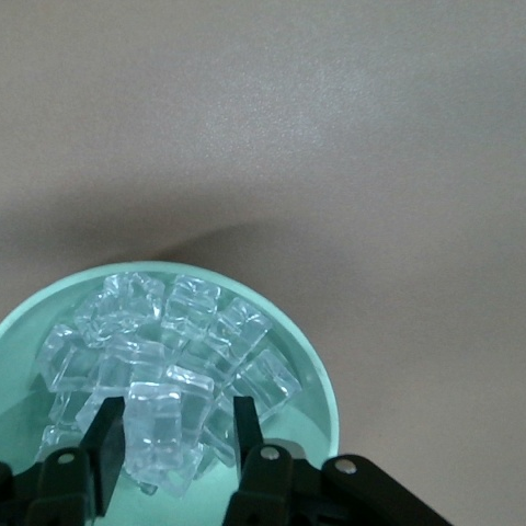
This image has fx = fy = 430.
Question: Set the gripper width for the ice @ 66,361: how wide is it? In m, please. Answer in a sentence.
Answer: From the image, the width of the ice @ 66,361 is estimated at 0.024 m.

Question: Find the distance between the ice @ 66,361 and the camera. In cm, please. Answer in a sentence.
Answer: The ice @ 66,361 is at a depth of 18.1 cm.

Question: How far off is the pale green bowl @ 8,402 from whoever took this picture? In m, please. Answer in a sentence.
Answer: The z-distance from the camera to the pale green bowl @ 8,402 is 0.175 m.

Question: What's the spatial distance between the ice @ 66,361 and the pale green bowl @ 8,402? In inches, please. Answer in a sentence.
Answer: The distance of the ice @ 66,361 from the pale green bowl @ 8,402 is about 1.1 in.

